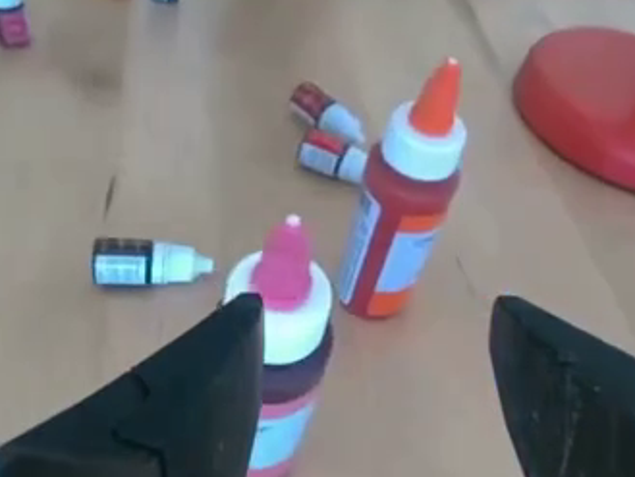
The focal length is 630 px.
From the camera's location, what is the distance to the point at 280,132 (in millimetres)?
343

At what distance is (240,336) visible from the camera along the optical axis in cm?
8.9

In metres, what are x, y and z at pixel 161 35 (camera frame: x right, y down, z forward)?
(-0.097, -0.126, 0.386)

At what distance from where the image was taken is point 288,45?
399 millimetres

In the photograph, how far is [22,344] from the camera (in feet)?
0.78

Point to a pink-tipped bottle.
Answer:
[276, 346]

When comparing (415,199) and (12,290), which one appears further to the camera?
(12,290)

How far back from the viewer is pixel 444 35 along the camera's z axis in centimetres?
43.8

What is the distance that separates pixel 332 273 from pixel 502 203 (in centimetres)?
10.9

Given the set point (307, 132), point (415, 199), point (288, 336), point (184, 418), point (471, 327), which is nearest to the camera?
point (184, 418)

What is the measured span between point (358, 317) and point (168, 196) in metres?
0.11

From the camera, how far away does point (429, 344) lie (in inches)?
10.50

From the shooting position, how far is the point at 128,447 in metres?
0.06

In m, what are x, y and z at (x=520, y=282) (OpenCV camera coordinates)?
(0.097, 0.021, 0.298)

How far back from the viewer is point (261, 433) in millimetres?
183

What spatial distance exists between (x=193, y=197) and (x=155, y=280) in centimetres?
5.8

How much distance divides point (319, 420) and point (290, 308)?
9.9 centimetres

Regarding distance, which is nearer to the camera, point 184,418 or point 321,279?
point 184,418
